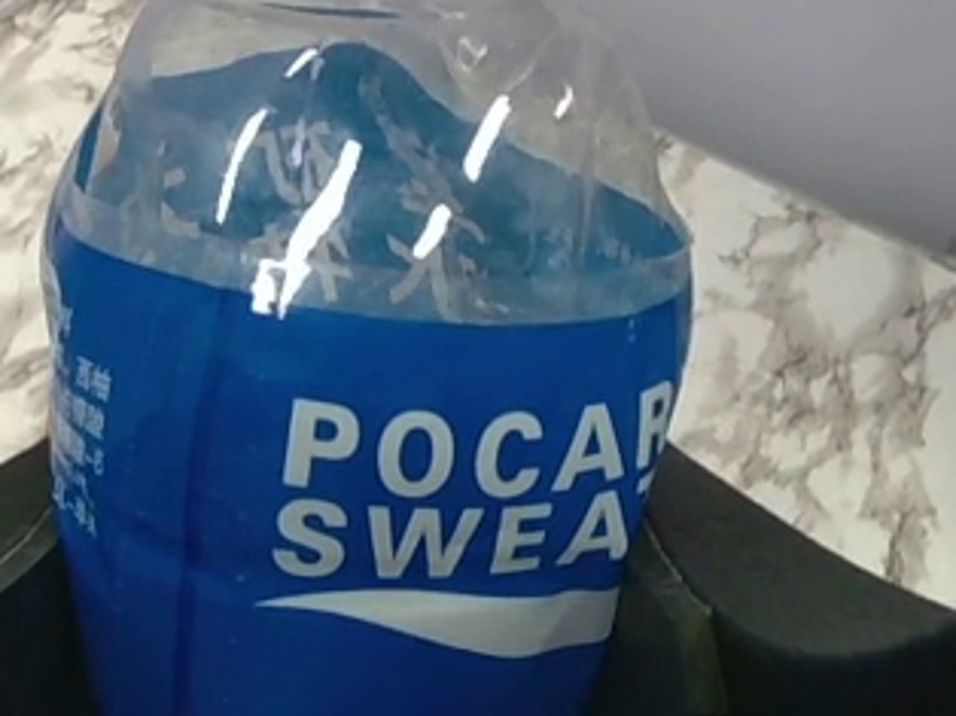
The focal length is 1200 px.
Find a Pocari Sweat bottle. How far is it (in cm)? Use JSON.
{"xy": [369, 269], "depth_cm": 8.1}
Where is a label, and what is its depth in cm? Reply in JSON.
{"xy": [348, 528], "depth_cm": 8.3}
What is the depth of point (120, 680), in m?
0.090
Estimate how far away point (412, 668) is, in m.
0.087
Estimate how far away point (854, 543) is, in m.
0.633
